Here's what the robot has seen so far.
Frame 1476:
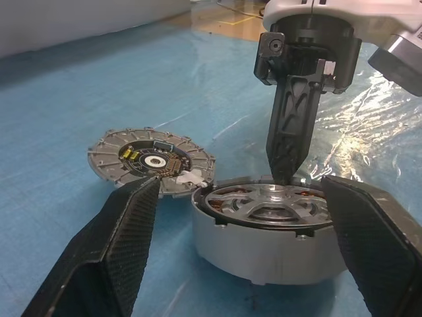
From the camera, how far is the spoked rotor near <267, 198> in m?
Approximately 0.151 m
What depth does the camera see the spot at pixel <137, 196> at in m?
Approximately 0.081 m
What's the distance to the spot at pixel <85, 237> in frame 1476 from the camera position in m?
Approximately 0.065 m
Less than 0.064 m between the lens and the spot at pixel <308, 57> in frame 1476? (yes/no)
No
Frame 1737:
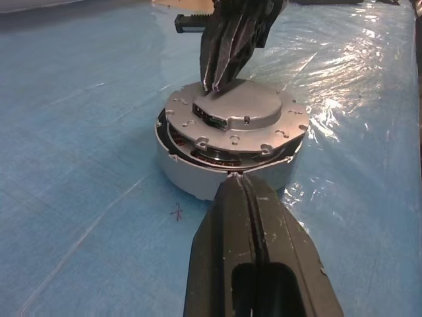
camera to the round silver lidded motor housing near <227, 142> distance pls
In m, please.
Approximately 0.140 m
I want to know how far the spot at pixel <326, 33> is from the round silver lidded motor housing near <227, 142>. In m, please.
Approximately 0.437 m
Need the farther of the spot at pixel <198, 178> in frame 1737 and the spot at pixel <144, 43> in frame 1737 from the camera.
The spot at pixel <144, 43> in frame 1737
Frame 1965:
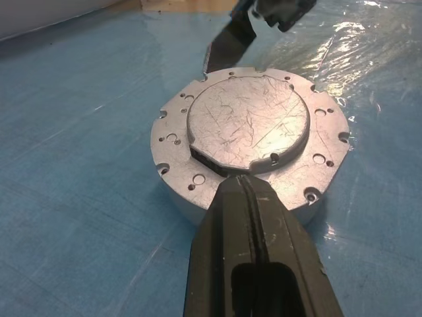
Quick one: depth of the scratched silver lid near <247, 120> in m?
Approximately 0.121 m
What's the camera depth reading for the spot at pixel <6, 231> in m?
Approximately 0.147 m
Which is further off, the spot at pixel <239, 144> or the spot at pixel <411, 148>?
The spot at pixel <411, 148>
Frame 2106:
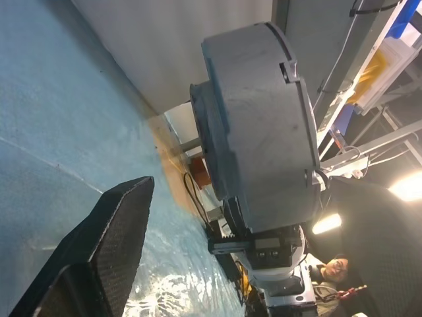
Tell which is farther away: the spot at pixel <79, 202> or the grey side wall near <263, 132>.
The spot at pixel <79, 202>
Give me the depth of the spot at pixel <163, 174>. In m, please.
Approximately 0.617 m
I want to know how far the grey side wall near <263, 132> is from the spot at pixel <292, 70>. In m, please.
Approximately 0.026 m
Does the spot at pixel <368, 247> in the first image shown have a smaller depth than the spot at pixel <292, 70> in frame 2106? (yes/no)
Yes
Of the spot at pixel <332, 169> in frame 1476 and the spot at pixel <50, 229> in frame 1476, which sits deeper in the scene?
The spot at pixel <332, 169> in frame 1476
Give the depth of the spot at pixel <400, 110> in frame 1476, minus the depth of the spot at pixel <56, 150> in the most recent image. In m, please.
0.079 m
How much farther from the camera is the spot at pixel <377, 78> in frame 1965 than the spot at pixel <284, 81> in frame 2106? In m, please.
0.137 m
